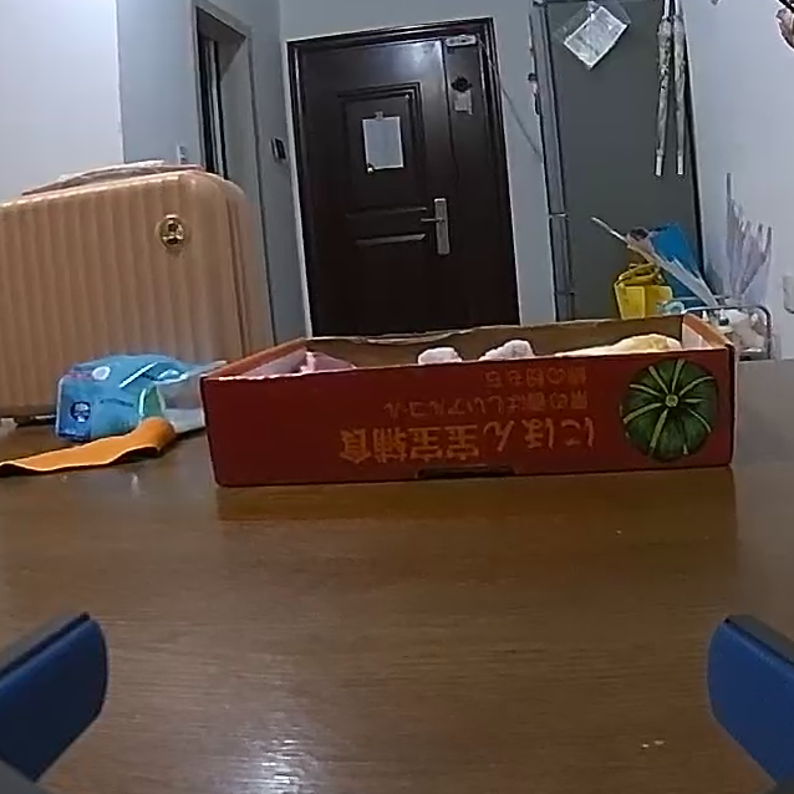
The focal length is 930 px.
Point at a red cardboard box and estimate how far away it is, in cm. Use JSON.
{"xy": [391, 418], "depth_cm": 55.3}
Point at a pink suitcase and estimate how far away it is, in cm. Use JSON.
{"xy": [135, 255], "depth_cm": 86.3}
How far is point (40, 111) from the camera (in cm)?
301.0
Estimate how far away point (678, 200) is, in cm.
322.9
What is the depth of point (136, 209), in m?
0.86
